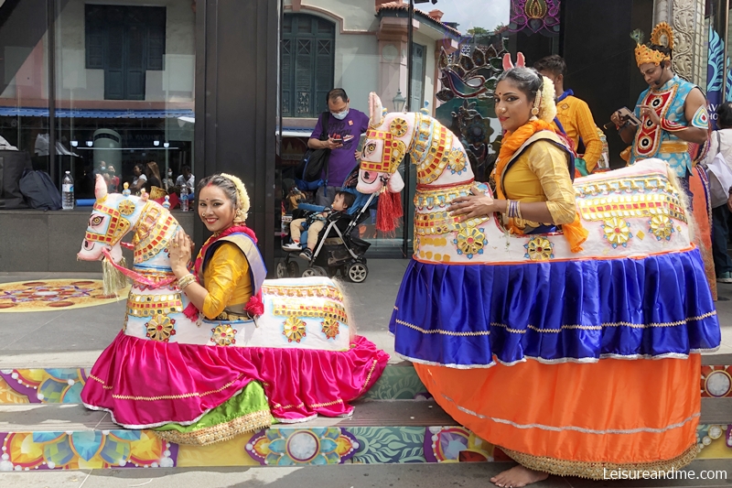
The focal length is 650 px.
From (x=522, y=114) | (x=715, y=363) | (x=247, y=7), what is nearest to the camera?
(x=522, y=114)

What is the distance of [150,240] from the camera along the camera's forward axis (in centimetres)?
349

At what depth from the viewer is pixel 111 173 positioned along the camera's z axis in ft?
27.2

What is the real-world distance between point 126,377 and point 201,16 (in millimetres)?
3854

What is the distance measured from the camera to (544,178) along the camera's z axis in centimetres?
299

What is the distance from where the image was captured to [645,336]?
10.4 ft

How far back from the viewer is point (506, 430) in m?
3.24

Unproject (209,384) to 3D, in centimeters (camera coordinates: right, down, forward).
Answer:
(-81, 73, 339)

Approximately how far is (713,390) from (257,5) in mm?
4859

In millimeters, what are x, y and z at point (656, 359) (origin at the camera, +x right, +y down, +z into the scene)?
(1418, 563, 3188)

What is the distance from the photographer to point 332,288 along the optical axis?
395cm

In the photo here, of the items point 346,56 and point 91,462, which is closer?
point 91,462

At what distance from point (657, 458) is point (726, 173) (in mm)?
4303

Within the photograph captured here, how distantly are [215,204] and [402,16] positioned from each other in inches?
247

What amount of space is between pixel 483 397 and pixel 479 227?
87 centimetres

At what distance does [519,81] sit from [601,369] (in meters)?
1.45

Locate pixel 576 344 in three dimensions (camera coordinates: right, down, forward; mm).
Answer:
(991, 473, 3068)

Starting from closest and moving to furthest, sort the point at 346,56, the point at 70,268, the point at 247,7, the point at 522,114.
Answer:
the point at 522,114
the point at 247,7
the point at 70,268
the point at 346,56

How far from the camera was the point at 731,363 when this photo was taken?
398 centimetres

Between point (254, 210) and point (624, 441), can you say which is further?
point (254, 210)

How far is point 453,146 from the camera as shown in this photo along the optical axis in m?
3.27

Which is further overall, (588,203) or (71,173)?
(71,173)

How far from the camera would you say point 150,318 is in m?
3.46
